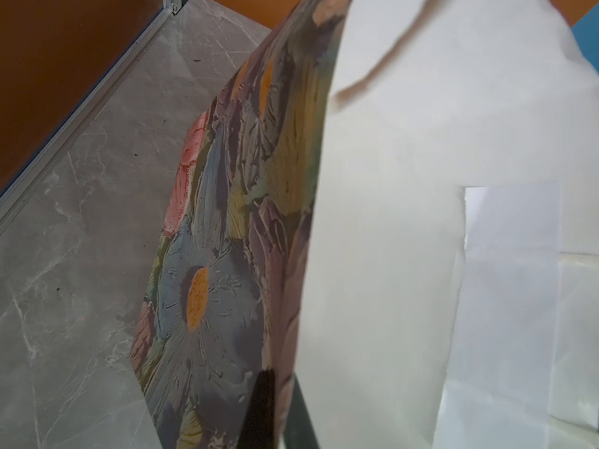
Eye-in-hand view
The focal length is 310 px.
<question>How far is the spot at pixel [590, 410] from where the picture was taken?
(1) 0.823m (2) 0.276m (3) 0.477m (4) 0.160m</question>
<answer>4</answer>
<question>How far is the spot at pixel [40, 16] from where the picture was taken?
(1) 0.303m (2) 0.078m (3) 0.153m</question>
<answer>1</answer>
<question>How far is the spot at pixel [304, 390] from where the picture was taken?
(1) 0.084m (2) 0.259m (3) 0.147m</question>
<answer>3</answer>
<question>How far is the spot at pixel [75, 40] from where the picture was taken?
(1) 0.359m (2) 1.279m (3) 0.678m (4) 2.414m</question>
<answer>1</answer>
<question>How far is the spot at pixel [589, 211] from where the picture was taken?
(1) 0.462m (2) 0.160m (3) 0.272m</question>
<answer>2</answer>
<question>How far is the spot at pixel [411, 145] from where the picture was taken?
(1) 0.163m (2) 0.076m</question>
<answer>1</answer>
